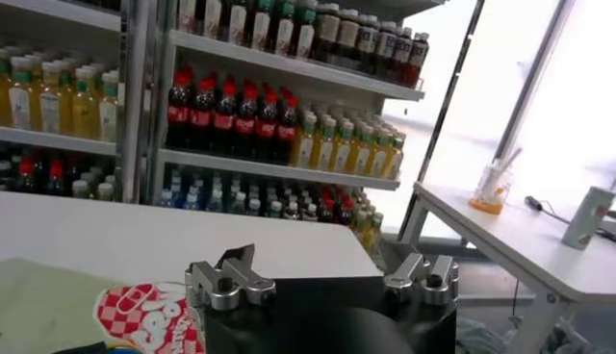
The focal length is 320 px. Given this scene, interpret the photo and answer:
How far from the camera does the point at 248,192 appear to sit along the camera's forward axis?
1.263m

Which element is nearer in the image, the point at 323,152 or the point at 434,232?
the point at 323,152

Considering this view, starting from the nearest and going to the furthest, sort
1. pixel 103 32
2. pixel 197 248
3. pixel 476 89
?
1. pixel 197 248
2. pixel 103 32
3. pixel 476 89

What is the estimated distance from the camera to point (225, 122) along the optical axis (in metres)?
1.044

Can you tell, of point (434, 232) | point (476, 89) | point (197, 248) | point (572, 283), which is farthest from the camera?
point (434, 232)

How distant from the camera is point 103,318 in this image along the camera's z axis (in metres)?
0.321

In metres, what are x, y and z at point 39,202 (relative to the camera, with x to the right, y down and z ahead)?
(-0.410, 0.033, 0.477)

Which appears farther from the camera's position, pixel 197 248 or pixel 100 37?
pixel 100 37

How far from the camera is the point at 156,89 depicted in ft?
3.032

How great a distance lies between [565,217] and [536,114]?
4.119ft

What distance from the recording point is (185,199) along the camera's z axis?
1.134 m

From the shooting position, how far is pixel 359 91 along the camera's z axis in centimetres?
148.9

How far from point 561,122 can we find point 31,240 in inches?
108.66

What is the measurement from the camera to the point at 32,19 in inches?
43.19

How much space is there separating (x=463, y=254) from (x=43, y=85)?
8.522 ft

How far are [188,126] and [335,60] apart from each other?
1.785 ft

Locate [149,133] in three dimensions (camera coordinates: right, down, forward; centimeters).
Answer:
(-47.9, -14.1, 93.7)

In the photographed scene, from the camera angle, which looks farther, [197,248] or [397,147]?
[397,147]

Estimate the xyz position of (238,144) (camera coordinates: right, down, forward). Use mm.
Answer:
(-250, -123, 1085)

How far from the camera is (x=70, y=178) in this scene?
1025 mm

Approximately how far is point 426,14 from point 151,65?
1352 mm

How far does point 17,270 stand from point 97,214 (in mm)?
139

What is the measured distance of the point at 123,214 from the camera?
50.0cm
